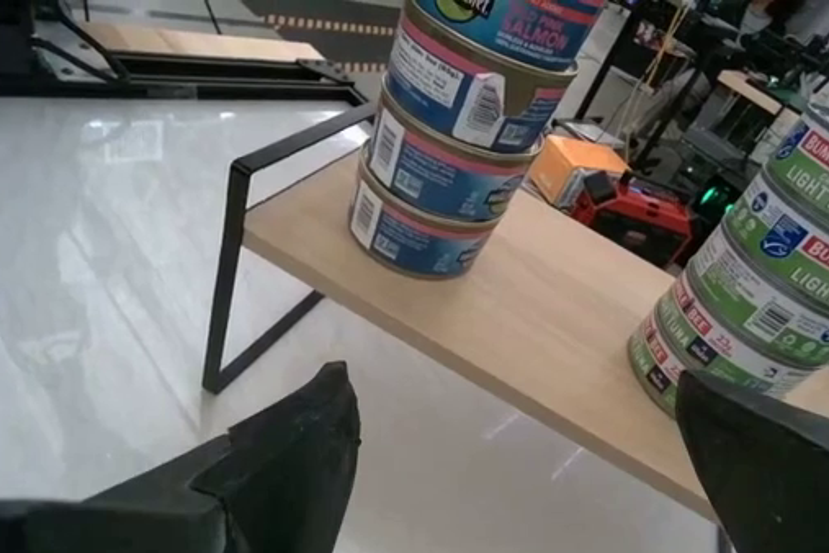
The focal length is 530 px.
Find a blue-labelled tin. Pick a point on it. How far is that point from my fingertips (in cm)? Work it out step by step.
Where the fingertips would meet: at (526, 387), depth: about 10.9 cm
Blue-labelled tin: at (478, 95), depth: about 22.3 cm
Forward = object depth - fingertip depth = 22.3 - 10.9 = 11.4 cm
Right of the fingertips: about -0.9 cm
Down from the fingertips: about -10.3 cm
Total distance = sqrt(forward^2 + right^2 + down^2) = sqrt(11.4^2 + (-0.9)^2 + (-10.3)^2) = 15.4 cm
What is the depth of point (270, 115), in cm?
65.3
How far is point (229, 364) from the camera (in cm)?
37.7
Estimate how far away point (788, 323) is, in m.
0.24
